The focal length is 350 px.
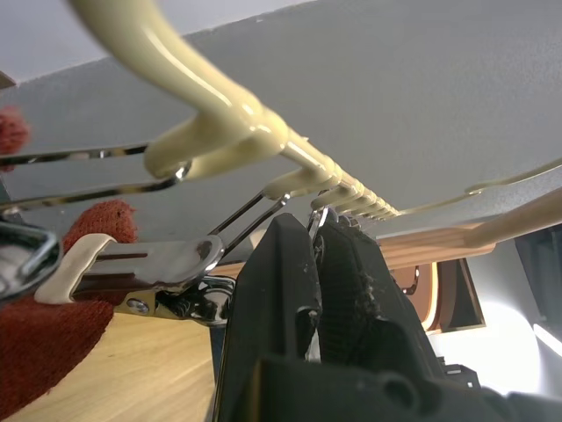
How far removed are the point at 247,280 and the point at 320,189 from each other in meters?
0.04

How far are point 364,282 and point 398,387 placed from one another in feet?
0.07

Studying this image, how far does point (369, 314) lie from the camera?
6.3 centimetres

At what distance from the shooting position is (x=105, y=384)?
0.33m

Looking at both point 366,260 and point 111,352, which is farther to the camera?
point 111,352

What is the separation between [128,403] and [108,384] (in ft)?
0.11

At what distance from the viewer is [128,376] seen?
0.35 metres

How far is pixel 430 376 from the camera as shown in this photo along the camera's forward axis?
0.194 feet

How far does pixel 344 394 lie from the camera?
0.150ft

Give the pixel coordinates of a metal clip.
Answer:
(166,264)

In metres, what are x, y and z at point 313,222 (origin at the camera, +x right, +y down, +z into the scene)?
(0.009, 0.003, 0.093)

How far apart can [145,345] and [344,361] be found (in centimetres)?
39.2

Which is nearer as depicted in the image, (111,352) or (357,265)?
(357,265)

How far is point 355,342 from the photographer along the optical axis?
0.211ft

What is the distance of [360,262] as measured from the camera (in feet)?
0.24

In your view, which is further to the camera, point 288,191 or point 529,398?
point 288,191

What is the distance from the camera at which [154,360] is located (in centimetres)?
40.3

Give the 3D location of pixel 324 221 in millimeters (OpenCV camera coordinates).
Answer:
(12, 3, 92)
